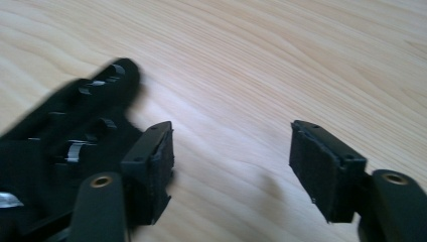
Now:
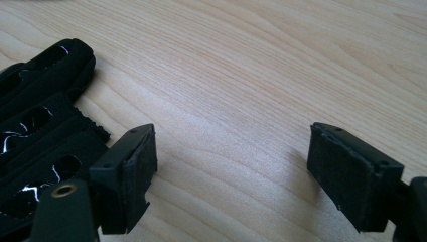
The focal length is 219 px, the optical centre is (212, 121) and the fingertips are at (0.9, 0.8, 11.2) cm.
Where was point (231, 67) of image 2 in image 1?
[260, 86]
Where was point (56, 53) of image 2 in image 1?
[112, 71]
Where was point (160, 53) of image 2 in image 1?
[197, 71]
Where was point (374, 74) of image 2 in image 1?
[388, 96]
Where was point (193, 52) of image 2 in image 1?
[226, 71]
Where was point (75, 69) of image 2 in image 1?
[126, 84]
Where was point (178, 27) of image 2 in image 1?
[212, 47]
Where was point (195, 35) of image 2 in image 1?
[228, 56]
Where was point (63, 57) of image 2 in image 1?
[117, 74]
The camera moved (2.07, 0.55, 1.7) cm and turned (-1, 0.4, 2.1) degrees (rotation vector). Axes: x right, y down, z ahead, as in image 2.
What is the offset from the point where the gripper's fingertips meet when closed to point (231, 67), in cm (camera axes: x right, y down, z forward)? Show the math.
Same point in image 1: (260, 86)
Lens distortion: small
With the camera's turn undone = (260, 86) rotated by (1, -0.4, -2.1) degrees = (257, 80)
Parallax in x = 257 - 231 = 26 px
Pixels from centre = 257 - 212 = 45 px
Depth = (focal length · move right - pixels from centre · move ahead) / parallax = (219 · 2.07 - 45 · 1.7) / 26 = (453.33 - 76.5) / 26 = 376.83 / 26 = 14.5 cm
Right of the camera = (x - centre x) · depth / focal length = (231 - 212) · 14.5 / 219 = 1.3 cm
Down from the camera = (y - centre y) · depth / focal length = (67 - 121) · 14.5 / 219 = -3.6 cm
Offset = (right, down, depth) - fingertips = (1.3, -3.6, 14.5) - (0.9, 0.8, 11.2) = (0.4, -4.4, 3.3) cm
Between the fingers? no
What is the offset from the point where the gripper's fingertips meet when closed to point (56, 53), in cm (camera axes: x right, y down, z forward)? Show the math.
Same point in image 1: (112, 71)
Lens distortion: small
With the camera's turn undone = (112, 71) rotated by (1, -0.4, -2.1) degrees = (108, 71)
Parallax in x = 108 - 56 = 52 px
Pixels from centre = 108 - 212 = -104 px
Depth = (focal length · move right - pixels from centre · move ahead) / parallax = (219 · 2.07 - (-104) · 1.7) / 52 = (453.33 - (-176.8)) / 52 = 630.13 / 52 = 12.1 cm
Right of the camera = (x - centre x) · depth / focal length = (56 - 212) · 12.1 / 219 = -8.6 cm
Down from the camera = (y - centre y) · depth / focal length = (53 - 121) · 12.1 / 219 = -3.8 cm
Offset = (right, down, depth) - fingertips = (-8.6, -3.8, 12.1) - (0.9, 0.8, 11.2) = (-9.5, -4.6, 0.9) cm
Between the fingers? no
